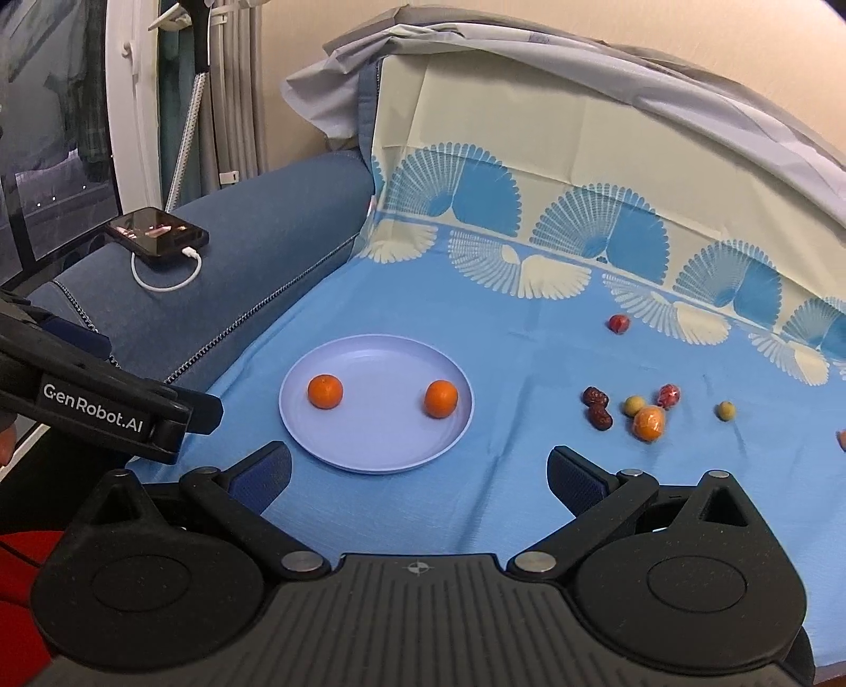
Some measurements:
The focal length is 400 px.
- In standard pixel coordinates, does the smaller orange fruit at [442, 395] have a smaller x-coordinate than the red fruit at [618, 323]?
= yes
- Would the red fruit at [618, 323] survive a crop that discards the left half of the image?
= yes
